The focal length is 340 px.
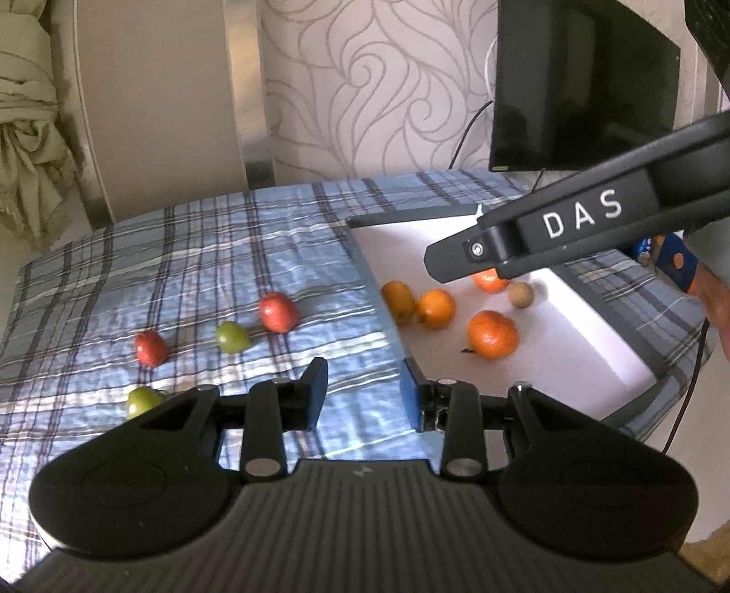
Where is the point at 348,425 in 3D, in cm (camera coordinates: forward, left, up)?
(20.4, 1.0, -8.8)

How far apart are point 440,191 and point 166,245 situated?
42.3 centimetres

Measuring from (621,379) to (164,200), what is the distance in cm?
70.4

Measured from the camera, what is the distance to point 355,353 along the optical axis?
0.265 metres

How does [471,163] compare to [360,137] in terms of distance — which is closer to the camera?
[360,137]

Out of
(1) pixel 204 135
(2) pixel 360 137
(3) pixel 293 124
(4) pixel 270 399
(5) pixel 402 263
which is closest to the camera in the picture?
(4) pixel 270 399

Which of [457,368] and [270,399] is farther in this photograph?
[457,368]

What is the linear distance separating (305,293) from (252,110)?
373mm

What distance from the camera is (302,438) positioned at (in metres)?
0.196

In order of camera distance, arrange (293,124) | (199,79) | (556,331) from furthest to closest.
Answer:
(293,124) > (199,79) > (556,331)

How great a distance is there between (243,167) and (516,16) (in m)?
0.623

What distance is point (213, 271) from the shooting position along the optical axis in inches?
14.42

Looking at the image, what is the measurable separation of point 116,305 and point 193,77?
39.1 centimetres

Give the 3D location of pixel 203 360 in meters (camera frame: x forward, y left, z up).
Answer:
(0.259, 0.135, -0.061)

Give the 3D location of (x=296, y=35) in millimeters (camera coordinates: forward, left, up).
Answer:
(486, 122, 456)

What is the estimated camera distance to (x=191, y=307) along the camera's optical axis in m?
0.315

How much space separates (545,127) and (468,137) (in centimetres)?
19.3

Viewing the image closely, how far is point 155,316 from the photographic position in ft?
0.997

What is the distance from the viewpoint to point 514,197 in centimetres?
51.3

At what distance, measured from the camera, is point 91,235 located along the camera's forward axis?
0.401m

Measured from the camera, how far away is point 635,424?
0.172 m

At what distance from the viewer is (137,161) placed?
18.98 inches
